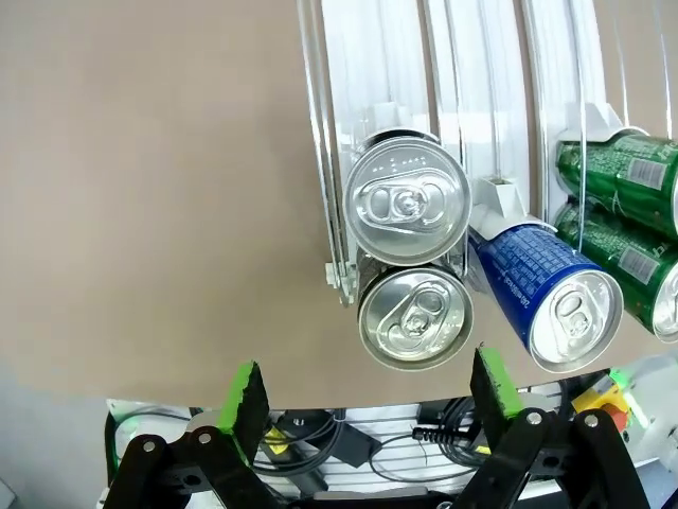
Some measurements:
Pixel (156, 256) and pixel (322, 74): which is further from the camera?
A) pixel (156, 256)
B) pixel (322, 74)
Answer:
A
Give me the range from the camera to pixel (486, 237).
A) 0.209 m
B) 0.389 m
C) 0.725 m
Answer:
A
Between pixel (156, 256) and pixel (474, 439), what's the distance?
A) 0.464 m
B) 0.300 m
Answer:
A
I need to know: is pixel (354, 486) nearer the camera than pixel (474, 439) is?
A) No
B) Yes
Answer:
A
